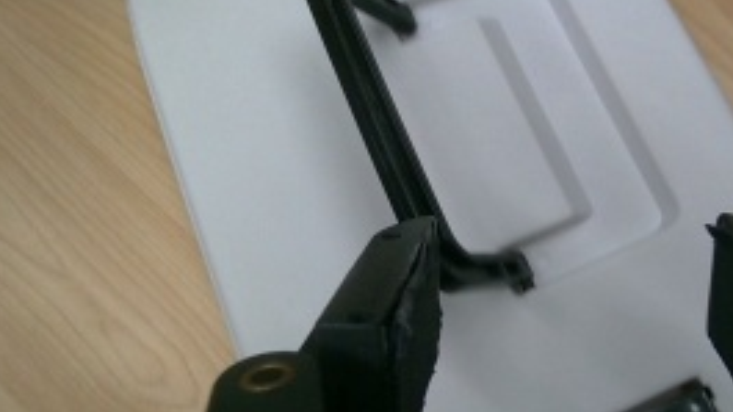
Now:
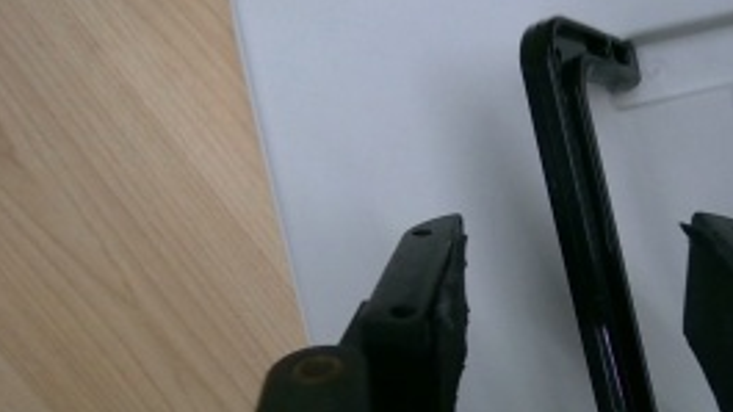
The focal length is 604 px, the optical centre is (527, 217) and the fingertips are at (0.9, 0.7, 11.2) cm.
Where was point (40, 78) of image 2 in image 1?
out of view
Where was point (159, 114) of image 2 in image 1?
[86, 133]
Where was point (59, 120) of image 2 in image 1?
[7, 149]
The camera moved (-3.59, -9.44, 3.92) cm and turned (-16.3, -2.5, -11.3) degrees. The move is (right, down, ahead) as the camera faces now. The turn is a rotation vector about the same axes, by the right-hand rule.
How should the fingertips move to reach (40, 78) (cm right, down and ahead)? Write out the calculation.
Same point in image 1: out of view, so can't triangulate
Depth ≈ 16.7 cm
Right of the camera = (x − centre x) × depth / focal length = (40 − 527) × 16.7 / 604 = -13.5 cm
Down from the camera = (y − centre y) × depth / focal length = (78 − 217) × 16.7 / 604 = -3.8 cm
From the fingertips = (right, down, depth) − fingertips = (-13.5, -3.8, 16.7) − (0.9, 0.7, 11.2) = (-14.4, -4.5, 5.5) cm
Is that point where the fingertips would close? no
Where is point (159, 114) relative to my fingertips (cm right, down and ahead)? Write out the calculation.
Same point in image 1: (86, 133)
Lens distortion: small
Corrected for the turn = (86, 133) rotated by (16.3, 2.5, 11.3) degrees = (125, -141)
Parallax in y = -141 − 114 = -255 px
Pixels from centre = -141 − 217 = -358 px
Depth = (focal length × move down − pixels from centre × move ahead) / parallax = (604 × (-9.44) − (-358) × 3.92) / (-255) = (-5701.76 − (-1403.36)) / (-255) = -4298.4 / (-255) = 16.9 cm
Right of the camera = (x − centre x) × depth / focal length = (159 − 527) × 16.9 / 604 = -10.3 cm
Down from the camera = (y − centre y) × depth / focal length = (114 − 217) × 16.9 / 604 = -2.9 cm
From the fingertips = (right, down, depth) − fingertips = (-10.3, -2.9, 16.9) − (0.9, 0.7, 11.2) = (-11.2, -3.6, 5.7) cm
Is that point where the fingertips would close? no
